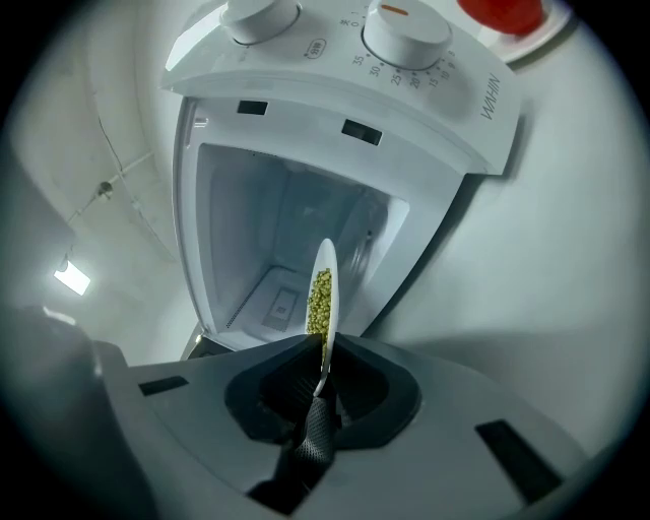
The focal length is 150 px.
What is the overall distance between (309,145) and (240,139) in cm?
5.4

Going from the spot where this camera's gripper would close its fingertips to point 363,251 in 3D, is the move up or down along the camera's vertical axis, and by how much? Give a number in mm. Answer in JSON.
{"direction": "up", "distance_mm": 62}

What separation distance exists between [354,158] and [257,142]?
0.07 meters

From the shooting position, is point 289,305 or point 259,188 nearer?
point 259,188

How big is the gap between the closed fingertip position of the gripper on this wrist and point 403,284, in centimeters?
11.0

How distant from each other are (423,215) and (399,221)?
18mm

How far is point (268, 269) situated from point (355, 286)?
318 millimetres

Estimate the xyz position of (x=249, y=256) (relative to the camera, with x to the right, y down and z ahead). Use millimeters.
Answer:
(-164, -5, 312)

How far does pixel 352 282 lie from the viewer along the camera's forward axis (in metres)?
0.18

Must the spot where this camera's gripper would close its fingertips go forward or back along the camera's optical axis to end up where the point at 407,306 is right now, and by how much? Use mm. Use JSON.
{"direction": "forward", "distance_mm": 34}

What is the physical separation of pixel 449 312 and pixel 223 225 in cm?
25.2

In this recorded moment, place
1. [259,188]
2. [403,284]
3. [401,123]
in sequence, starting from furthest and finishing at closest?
[259,188] → [403,284] → [401,123]

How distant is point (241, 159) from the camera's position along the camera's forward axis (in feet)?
0.49

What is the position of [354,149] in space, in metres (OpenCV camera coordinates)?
(0.019, -0.071, 0.087)

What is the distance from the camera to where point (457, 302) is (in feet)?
0.29

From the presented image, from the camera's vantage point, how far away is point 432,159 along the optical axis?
8.2cm

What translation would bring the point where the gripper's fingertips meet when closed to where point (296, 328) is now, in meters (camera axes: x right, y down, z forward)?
(-0.057, 0.100, 0.210)

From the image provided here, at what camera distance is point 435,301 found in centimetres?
10.9

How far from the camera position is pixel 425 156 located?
82 mm

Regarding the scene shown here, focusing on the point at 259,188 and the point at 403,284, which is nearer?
the point at 403,284

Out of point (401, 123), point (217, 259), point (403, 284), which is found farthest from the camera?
point (217, 259)

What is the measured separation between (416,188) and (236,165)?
7.24 inches

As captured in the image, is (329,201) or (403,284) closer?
(403,284)

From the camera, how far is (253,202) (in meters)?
0.25

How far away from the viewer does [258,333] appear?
0.887 ft

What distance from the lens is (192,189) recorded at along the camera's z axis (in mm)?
108

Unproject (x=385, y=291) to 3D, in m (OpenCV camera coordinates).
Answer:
(0.058, 0.032, 0.140)
